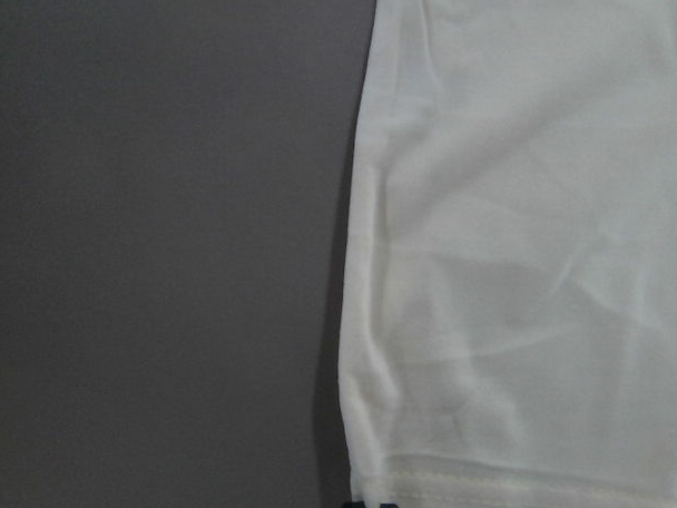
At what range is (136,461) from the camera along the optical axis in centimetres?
16.1

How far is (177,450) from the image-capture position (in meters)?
0.161

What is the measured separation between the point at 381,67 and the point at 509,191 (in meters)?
0.057

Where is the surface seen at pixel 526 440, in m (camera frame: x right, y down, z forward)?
(0.060, 0.059, 0.165)

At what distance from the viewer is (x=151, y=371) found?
16.2cm

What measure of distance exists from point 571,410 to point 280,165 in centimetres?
12.2

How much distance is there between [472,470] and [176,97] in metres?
0.152

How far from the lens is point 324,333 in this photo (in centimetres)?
16.5

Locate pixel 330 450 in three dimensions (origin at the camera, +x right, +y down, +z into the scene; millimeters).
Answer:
(-3, 62, 163)

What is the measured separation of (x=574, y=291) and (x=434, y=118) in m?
0.071

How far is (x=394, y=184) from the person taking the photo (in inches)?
6.55

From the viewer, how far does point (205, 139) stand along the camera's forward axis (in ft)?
0.543

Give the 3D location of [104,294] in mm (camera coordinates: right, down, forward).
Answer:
(-74, 13, 162)

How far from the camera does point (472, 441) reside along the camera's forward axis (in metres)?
0.164

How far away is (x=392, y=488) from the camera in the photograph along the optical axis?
0.534ft

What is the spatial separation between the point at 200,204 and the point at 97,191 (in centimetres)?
3.3

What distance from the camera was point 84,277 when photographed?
0.532ft

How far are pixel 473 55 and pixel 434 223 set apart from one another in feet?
0.184
